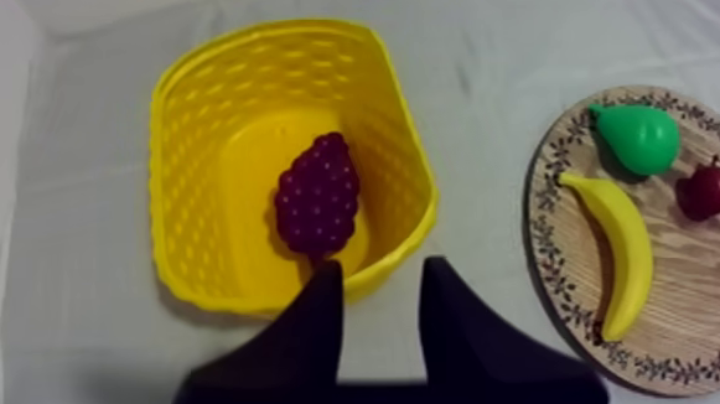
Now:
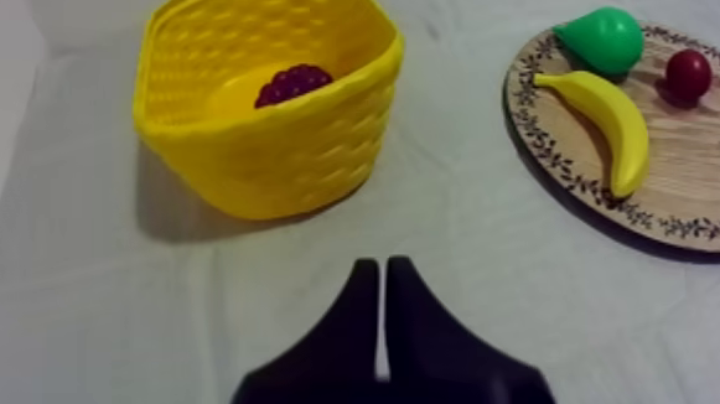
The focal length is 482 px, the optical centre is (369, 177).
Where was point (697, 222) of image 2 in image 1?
[667, 363]
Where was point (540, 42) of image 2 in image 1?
[574, 119]
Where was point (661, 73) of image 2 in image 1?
[686, 171]
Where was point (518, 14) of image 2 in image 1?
[556, 64]
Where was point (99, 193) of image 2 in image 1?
[115, 252]
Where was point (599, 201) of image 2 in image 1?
[588, 336]
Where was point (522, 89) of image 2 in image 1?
[545, 188]
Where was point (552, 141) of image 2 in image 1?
[561, 260]
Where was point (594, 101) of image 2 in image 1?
[611, 222]
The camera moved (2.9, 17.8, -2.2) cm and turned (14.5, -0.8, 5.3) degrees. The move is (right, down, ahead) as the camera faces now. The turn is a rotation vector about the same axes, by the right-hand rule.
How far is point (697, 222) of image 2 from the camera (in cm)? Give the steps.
Match in image 1: (667, 363)
Lens distortion: too large to triangulate
Depth ~ 30.4 cm
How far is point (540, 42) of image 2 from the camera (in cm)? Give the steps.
Match in image 1: (574, 119)
Lens distortion: too large to triangulate
Depth ~ 46.9 cm
